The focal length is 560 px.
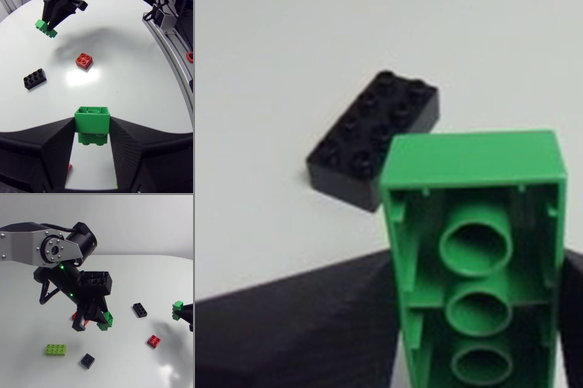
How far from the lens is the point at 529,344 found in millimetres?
113

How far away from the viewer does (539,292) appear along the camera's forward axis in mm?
100

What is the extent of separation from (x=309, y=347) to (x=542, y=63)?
258mm

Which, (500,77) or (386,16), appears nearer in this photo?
(500,77)

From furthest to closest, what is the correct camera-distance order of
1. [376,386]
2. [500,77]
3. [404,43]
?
[404,43]
[500,77]
[376,386]

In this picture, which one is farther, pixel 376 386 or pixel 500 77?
pixel 500 77

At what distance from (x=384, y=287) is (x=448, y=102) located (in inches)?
7.52

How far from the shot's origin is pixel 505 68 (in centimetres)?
28.4

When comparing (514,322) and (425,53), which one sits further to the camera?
(425,53)

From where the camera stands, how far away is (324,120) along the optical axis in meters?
0.269

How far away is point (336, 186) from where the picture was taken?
23.0cm

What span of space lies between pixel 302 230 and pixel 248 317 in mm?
167

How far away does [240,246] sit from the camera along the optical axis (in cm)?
22.6

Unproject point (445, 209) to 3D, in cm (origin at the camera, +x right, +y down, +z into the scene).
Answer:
(1.0, 0.3, 10.4)

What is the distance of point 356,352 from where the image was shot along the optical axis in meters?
0.076

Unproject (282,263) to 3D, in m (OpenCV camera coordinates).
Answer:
(-0.042, 0.028, 0.219)

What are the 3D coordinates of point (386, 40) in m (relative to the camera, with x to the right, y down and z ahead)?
(-0.002, -0.085, 0.308)

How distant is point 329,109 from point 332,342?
21.8 cm

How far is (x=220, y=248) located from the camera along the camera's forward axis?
0.226m

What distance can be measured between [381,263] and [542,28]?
25.3cm

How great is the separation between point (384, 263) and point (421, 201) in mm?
21

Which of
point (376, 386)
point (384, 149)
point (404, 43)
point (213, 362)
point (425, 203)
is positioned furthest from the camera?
point (404, 43)

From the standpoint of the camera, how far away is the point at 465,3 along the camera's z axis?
32.9 cm
